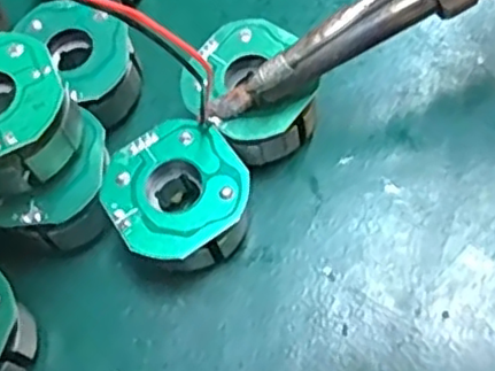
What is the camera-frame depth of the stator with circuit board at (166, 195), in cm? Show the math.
Edge pixels: (174, 119), (174, 271)
Physical span across the line of sight ≈ 3.5 cm
Apparent span = 271 − 119 = 152 px
Focal length ≈ 720 px
Distance from the camera = focal length × physical span ÷ apparent span = 720 × 3.5 ÷ 152 = 16.6 cm
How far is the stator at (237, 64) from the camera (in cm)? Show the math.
Edge pixels: (207, 39), (311, 137)
Physical span across the line of sight ≈ 3.5 cm
Apparent span = √((311 − 207)² + (137 − 39)²) = 143 px
Distance from the camera = focal length × physical span ÷ apparent span = 720 × 3.5 ÷ 143 = 17.6 cm
